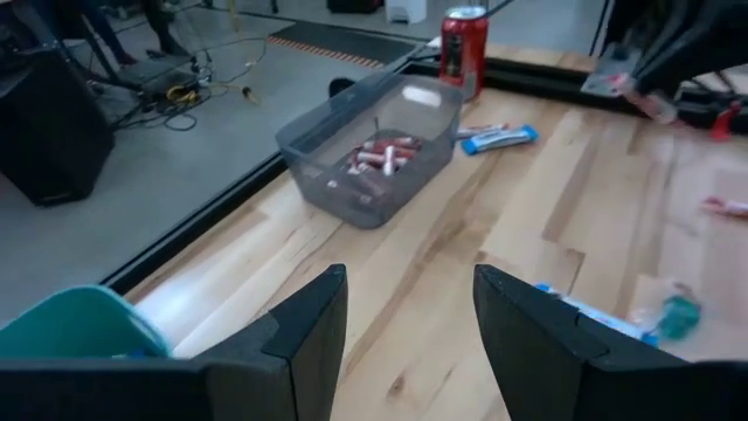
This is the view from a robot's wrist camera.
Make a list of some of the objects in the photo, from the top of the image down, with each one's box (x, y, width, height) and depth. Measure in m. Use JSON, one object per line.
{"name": "red soda can", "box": [439, 6, 50, 96], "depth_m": 0.510}
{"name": "black floor mat", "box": [269, 22, 147, 45], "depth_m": 3.085}
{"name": "black speaker box", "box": [0, 50, 113, 156], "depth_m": 1.834}
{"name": "clear plastic container", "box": [277, 73, 186, 156], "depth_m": 0.470}
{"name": "yellow cable", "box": [166, 85, 33, 19], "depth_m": 2.767}
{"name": "teal plastic bowl", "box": [0, 287, 172, 71], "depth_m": 0.284}

